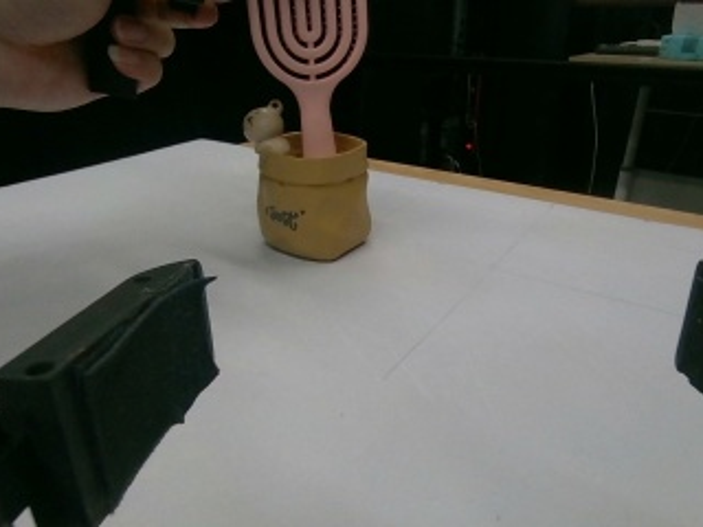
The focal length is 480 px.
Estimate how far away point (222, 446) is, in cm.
19.5
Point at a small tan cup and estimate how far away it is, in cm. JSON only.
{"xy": [313, 203], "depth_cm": 32.0}
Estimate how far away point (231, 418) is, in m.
0.209
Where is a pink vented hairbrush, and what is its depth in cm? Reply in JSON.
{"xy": [308, 31], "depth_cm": 30.1}
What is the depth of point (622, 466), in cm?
18.4
